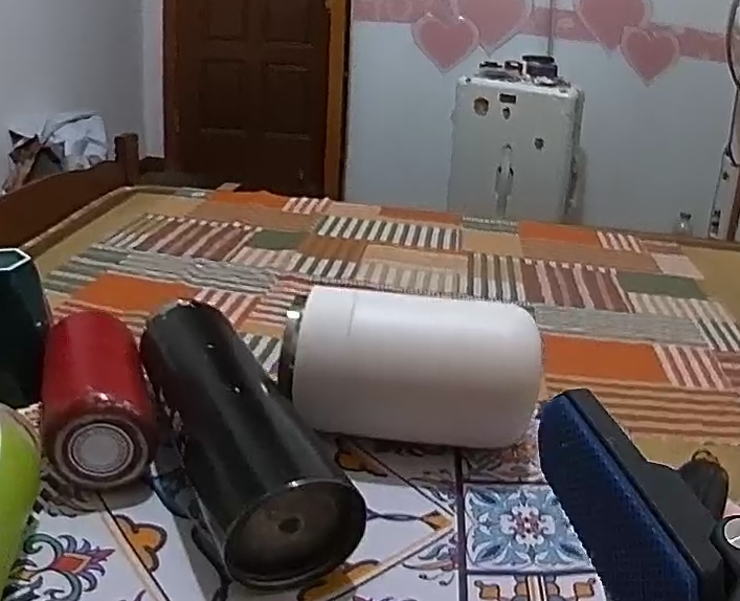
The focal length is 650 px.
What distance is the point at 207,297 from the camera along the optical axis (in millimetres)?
962

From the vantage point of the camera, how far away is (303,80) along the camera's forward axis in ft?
8.846

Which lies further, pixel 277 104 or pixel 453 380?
pixel 277 104

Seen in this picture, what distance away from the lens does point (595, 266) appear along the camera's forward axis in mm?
1189

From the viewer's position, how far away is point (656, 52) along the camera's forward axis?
1956mm

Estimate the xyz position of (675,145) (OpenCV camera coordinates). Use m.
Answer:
(1.099, -0.505, 2.066)

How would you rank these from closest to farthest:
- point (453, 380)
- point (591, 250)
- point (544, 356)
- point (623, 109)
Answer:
point (453, 380), point (544, 356), point (591, 250), point (623, 109)

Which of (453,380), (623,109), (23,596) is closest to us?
(23,596)

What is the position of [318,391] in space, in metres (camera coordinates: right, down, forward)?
(-0.026, 0.048, 0.338)

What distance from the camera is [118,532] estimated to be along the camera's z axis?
27.9 cm

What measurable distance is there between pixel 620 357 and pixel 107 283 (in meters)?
0.789

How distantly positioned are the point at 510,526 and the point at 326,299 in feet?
0.511

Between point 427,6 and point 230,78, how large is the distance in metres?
1.104

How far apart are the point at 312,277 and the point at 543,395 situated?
448 millimetres

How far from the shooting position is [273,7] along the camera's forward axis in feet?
8.482

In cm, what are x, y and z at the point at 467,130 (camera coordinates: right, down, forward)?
(28.8, -48.0, 180.8)

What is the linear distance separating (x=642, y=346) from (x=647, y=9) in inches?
60.32

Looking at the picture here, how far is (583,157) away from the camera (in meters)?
2.136

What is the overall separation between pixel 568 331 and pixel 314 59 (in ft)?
6.866

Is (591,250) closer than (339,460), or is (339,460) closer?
(339,460)

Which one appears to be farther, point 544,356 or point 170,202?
point 170,202

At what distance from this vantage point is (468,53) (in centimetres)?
205.9

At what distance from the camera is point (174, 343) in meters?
0.340
